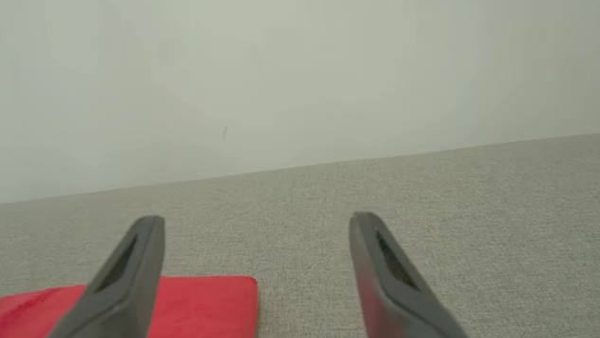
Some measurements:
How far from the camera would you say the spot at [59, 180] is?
0.683 metres
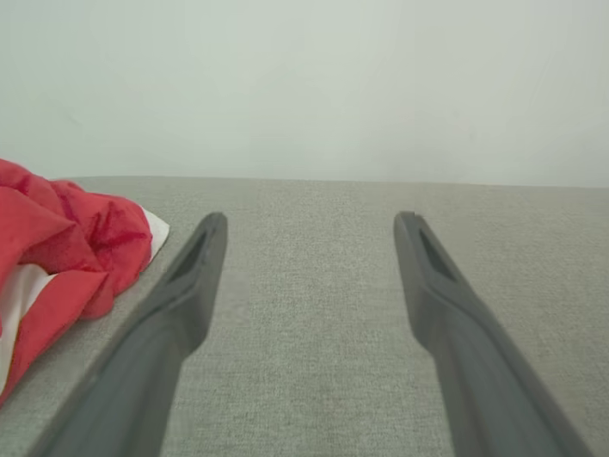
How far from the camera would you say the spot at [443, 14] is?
0.513 metres
